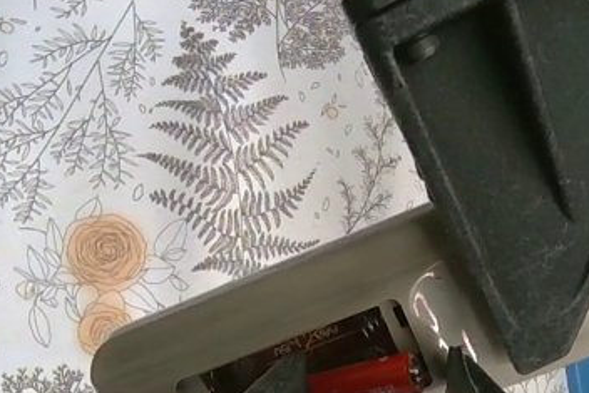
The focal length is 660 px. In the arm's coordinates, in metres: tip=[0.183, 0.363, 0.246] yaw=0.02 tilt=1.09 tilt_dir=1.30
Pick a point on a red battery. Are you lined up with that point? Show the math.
Red battery: pixel (372, 383)
Going straight down, the gripper lands at: (375, 367)
Error right in the picture ≈ -0.001 m
Error up in the picture ≈ -0.004 m
Picture right, in the arm's axes = (cos(yaw), sin(yaw)) = (cos(0.02), sin(0.02)) = (1.000, 0.020)
Picture up, in the arm's axes = (-sin(yaw), cos(yaw)) = (-0.020, 1.000)
Move = error right × picture right + error up × picture up = -0.001 × (1.000, 0.020) + (-0.004) × (-0.020, 1.000) = (-0.001, -0.004) m
New position = tip + move = (0.183, 0.363) + (-0.001, -0.004) = (0.182, 0.359) m
Distance to move = √((-0.001)² + (-0.004)²) = 0.004 m
Lined up (within 0.02 m)? 0.004 < 0.02, so yes
